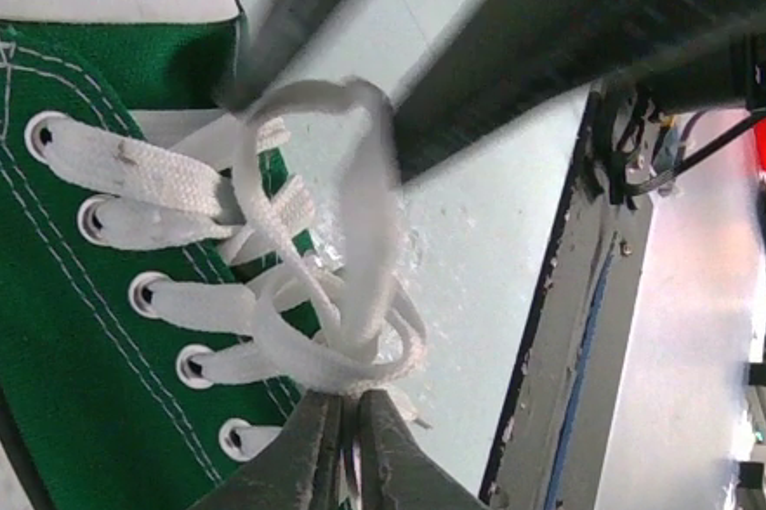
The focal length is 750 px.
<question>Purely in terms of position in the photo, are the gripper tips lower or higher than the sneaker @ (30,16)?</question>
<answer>Lower.</answer>
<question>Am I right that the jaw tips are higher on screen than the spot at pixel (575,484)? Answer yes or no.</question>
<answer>Yes.</answer>
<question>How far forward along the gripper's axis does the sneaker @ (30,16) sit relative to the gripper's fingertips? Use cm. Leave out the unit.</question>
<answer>4.2</answer>
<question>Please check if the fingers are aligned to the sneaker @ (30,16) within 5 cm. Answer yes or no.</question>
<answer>No.</answer>
